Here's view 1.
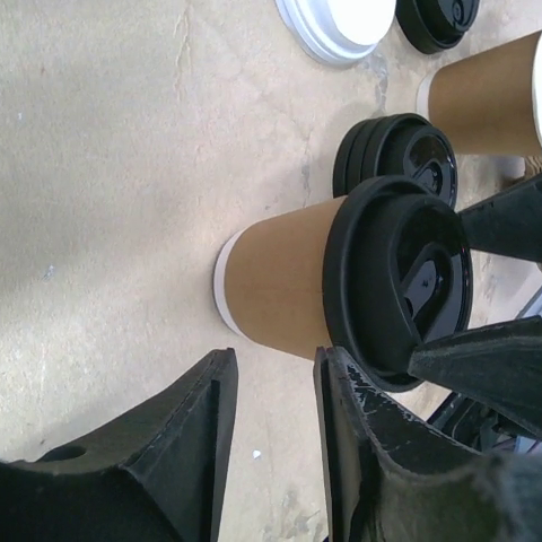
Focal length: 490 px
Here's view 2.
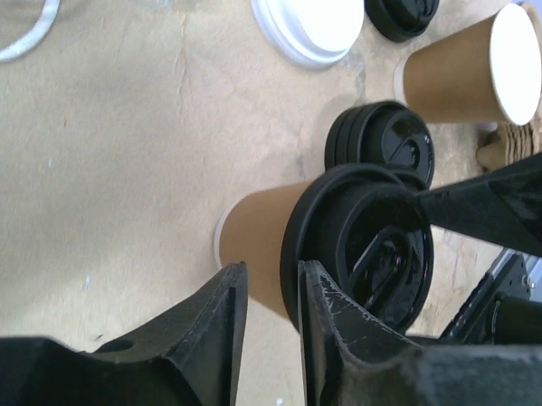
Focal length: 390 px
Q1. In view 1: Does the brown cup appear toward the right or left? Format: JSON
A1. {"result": "right"}

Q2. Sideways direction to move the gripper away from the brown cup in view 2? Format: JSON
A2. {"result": "left"}

